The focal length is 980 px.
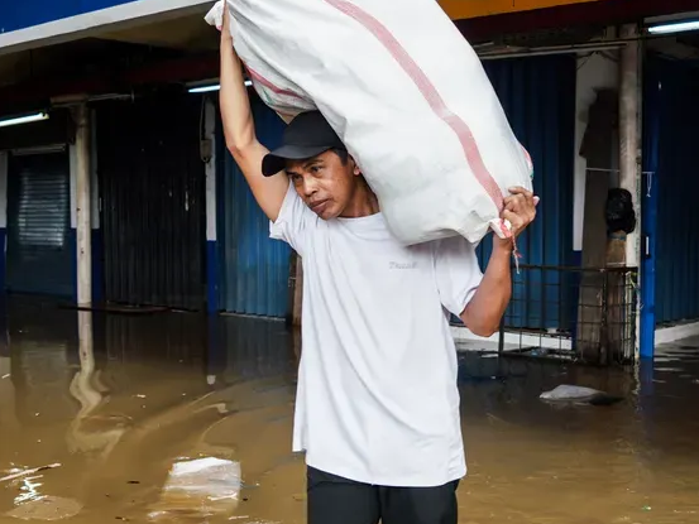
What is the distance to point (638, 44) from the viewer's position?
26.7 feet

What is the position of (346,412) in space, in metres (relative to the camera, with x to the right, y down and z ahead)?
(-0.01, 0.40, 2.63)

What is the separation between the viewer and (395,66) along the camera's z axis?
2510 mm

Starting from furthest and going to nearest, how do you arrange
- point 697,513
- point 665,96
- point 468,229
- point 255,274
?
1. point 255,274
2. point 665,96
3. point 697,513
4. point 468,229

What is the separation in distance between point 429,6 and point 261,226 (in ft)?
31.3

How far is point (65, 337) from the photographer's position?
10.6 meters

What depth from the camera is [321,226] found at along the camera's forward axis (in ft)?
9.00

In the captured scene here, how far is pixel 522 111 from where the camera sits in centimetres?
932

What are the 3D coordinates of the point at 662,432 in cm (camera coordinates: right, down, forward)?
(189, 103, 586)

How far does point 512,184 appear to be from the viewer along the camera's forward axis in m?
2.56

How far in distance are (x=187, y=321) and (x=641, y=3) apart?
777cm

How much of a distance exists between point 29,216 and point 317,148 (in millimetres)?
14687

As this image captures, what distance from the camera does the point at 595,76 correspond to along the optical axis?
8.69m

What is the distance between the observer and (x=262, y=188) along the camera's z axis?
2814 mm

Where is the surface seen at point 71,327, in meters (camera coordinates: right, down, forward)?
(-3.25, 0.77, 11.54)

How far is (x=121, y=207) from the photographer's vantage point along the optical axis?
14.2m

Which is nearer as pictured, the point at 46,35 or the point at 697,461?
the point at 697,461

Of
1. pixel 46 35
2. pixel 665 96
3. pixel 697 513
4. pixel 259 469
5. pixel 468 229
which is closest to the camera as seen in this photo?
pixel 468 229

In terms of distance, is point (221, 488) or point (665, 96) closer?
point (221, 488)

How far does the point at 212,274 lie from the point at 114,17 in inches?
237

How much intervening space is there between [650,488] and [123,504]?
2489mm

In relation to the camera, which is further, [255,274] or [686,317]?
[255,274]

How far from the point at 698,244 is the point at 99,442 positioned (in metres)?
6.86
